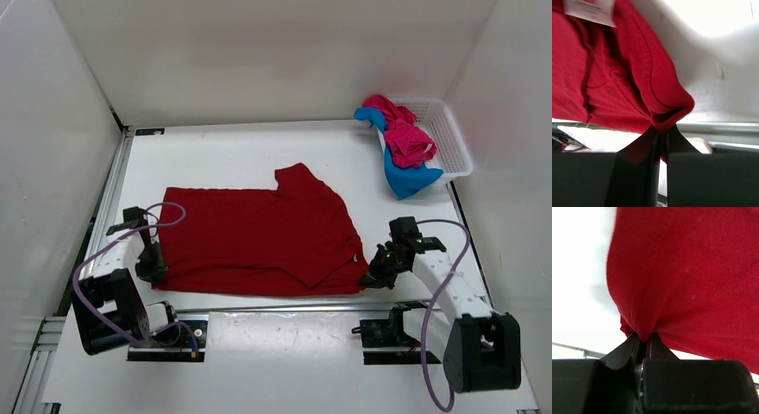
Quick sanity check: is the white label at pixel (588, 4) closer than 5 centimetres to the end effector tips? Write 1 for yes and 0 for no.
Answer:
0
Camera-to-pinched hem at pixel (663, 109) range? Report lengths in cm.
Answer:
12.0
